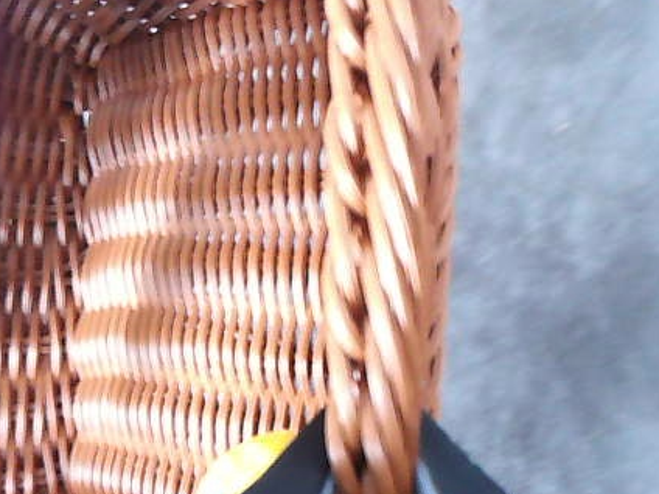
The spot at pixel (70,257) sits 27 cm from the camera.
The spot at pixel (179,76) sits 24 cm from the camera.
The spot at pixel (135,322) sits 24 cm from the camera.
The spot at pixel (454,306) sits 21 cm from the camera.
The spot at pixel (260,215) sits 21 cm from the camera.
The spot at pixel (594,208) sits 18 cm from the camera.
